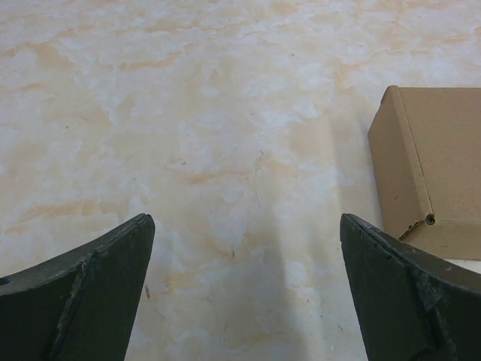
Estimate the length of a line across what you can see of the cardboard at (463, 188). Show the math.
True size ≈ 10.3 cm
Edge pixels: (462, 258), (465, 88)
Size in pixels = √((465 − 462)² + (258 − 88)²) = 170 px
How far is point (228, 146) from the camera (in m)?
0.245
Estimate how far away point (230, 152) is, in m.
0.242
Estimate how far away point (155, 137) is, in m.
0.251
